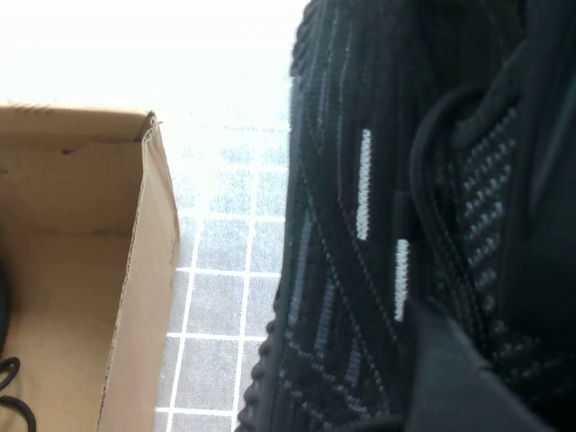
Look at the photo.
<question>Which of point (x=100, y=87) or point (x=153, y=344) is the shorter distance from the camera?
Options: point (x=100, y=87) | point (x=153, y=344)</question>
<answer>point (x=153, y=344)</answer>
<question>Which of point (x=24, y=81) or point (x=31, y=332) is the shorter distance from the camera?
Options: point (x=31, y=332) | point (x=24, y=81)</question>
<answer>point (x=31, y=332)</answer>
<question>Which of point (x=190, y=174) or point (x=53, y=373) is the shorter distance from the camera?
Options: point (x=190, y=174) | point (x=53, y=373)</question>
<answer>point (x=53, y=373)</answer>
<question>How far into the scene is point (x=227, y=151), counting from the camera?
Options: 450 mm | 920 mm | 1880 mm | 220 mm</question>
<answer>450 mm</answer>
